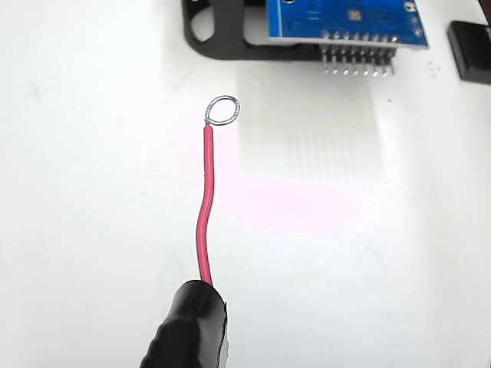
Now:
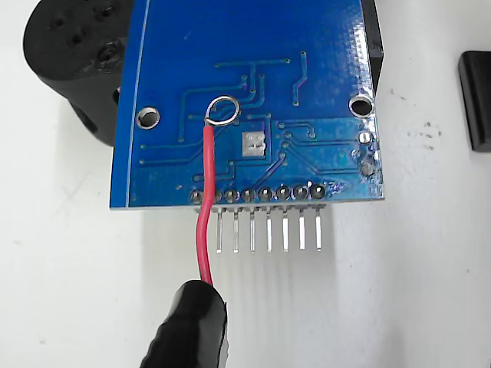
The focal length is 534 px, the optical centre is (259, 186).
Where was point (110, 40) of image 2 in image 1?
out of view
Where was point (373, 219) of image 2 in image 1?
[401, 110]
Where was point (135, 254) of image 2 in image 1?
[233, 123]
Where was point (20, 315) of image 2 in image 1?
[124, 169]
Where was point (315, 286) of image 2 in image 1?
[368, 145]
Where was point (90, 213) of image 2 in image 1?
[194, 97]
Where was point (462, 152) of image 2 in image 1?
[453, 80]
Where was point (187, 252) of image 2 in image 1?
[274, 122]
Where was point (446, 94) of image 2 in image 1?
[440, 47]
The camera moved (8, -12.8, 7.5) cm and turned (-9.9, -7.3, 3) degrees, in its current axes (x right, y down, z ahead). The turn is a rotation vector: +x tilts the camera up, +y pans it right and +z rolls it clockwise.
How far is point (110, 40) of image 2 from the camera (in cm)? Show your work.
In image 1: out of view, so can't triangulate
Depth by eye ≈ 19.7 cm
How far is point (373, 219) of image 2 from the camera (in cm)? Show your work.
In image 1: (401, 110)
Lens distortion: too large to triangulate
Depth by eye ≈ 23.5 cm
